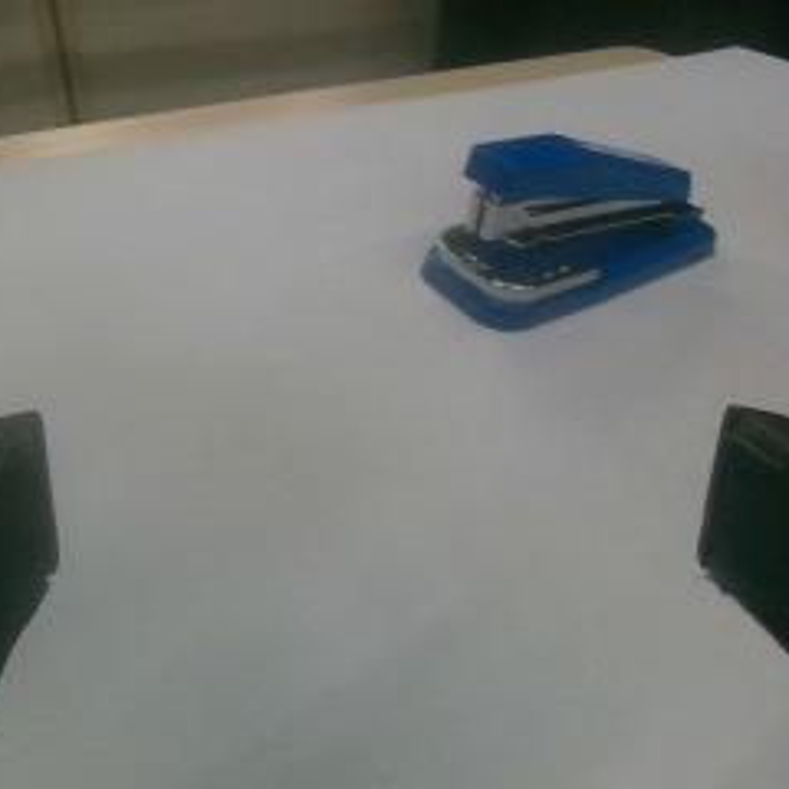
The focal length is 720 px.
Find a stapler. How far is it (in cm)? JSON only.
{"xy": [583, 221], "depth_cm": 28.3}
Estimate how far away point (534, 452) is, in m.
0.222
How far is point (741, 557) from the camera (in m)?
0.085
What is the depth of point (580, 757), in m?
0.152
